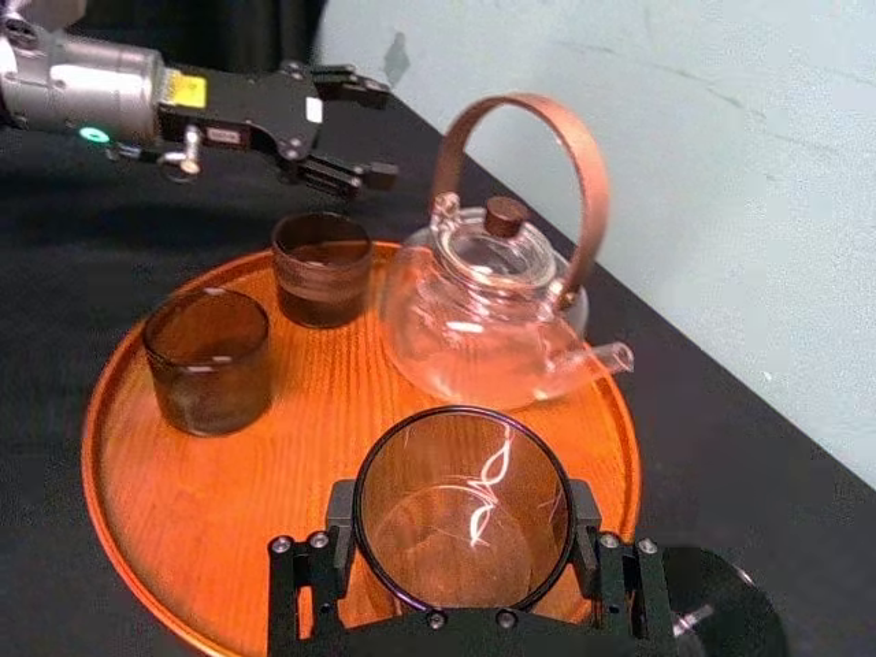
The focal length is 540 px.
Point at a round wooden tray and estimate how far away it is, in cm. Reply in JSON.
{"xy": [186, 509], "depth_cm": 27.7}
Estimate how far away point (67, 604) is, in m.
0.240
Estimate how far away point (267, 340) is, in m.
0.300
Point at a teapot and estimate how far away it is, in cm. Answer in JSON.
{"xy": [482, 304], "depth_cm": 32.4}
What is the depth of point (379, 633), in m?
0.120
